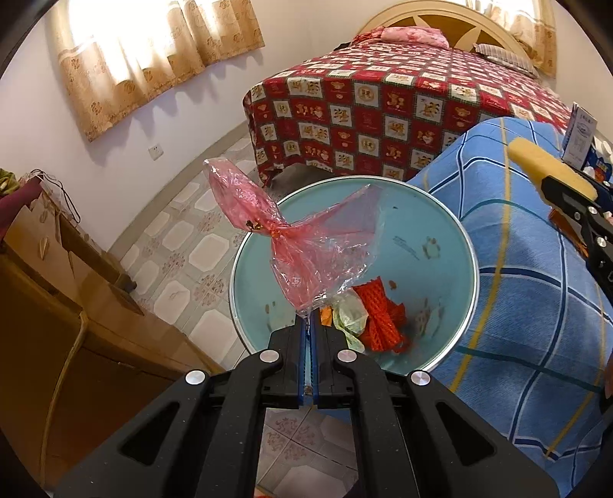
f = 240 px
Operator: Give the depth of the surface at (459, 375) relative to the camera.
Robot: 15.7 centimeters
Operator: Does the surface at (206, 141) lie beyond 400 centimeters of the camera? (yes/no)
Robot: No
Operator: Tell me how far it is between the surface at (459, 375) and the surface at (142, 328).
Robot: 60.6 centimeters
